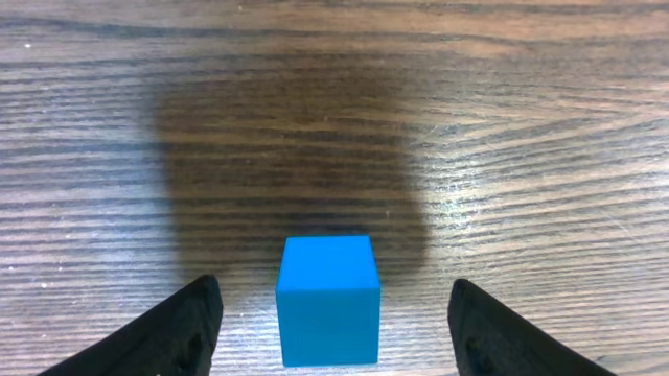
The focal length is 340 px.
- depth from camera for the spot at pixel (409, 304)
(in inches) Tell me briefly.
- Estimated at 4.6 inches.
- Find the distance between the blue cube at (328, 299) and the camera. (in inches) Answer in a sentence.
- It's about 3.3 inches away.
- In the actual world, the blue cube at (328, 299) is how far from the spot at pixel (212, 321) in inches? Tell me briefly.
- Somewhere around 1.1 inches.
- How far away does the spot at pixel (203, 171) sit from the point where this was shot in inches? Tell me briefly.
- Close to 3.9 inches.
- how far the spot at pixel (322, 45) from the spot at pixel (328, 141)
(in inches) Answer in a sentence.
- It comes to 1.0 inches.
- depth of the spot at pixel (328, 141)
(in inches) Tell me briefly.
- 3.8 inches from the camera.
- Give me the depth of the spot at pixel (101, 301). (in inches) Tell me briefly.
- Close to 4.4 inches.
- How far back from the lens is the spot at pixel (212, 321) in inches? Answer in a sentence.
- The camera is 2.9 inches from the spot at pixel (212, 321).
